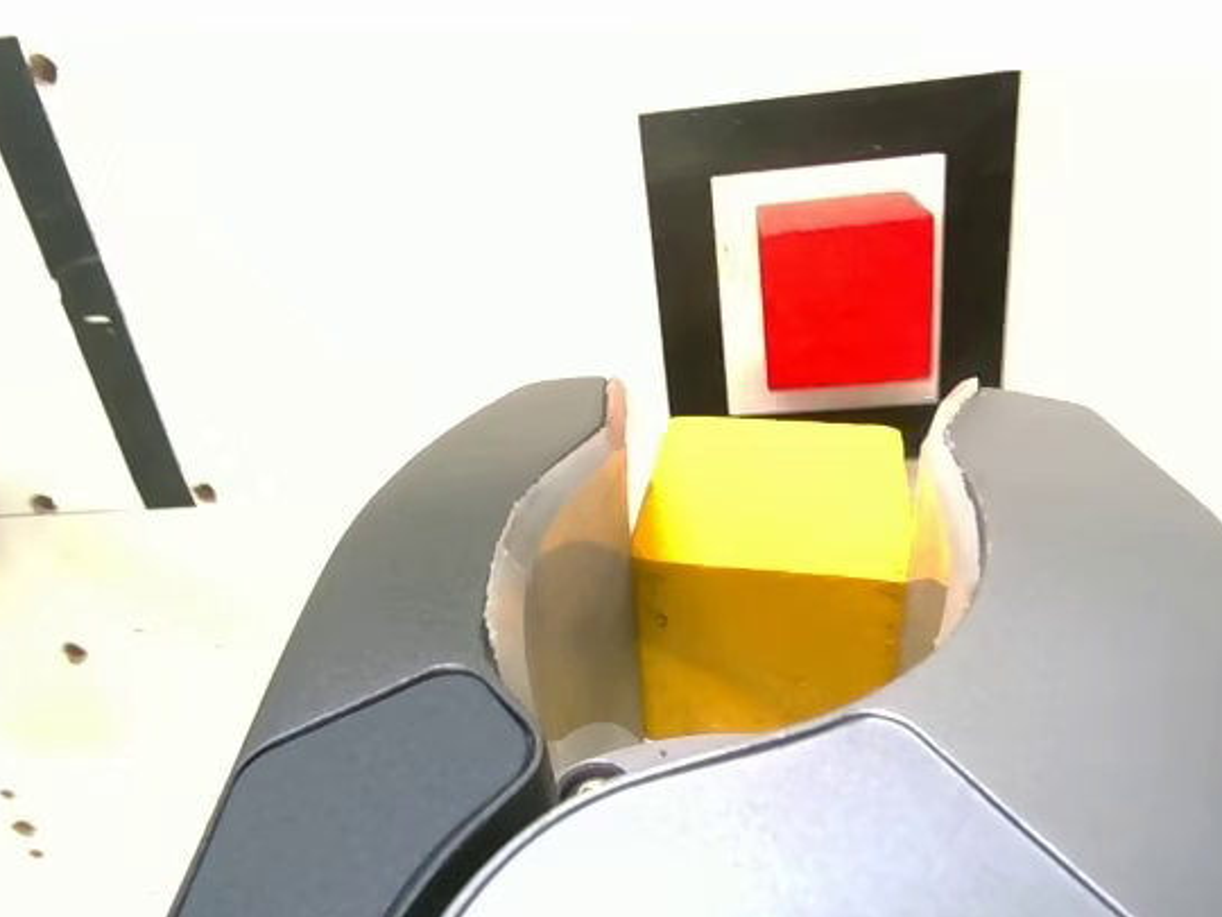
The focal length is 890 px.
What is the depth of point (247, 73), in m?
0.24
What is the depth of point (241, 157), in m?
0.25
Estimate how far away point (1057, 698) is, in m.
0.06
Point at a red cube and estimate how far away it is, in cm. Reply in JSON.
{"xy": [845, 259], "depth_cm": 20.7}
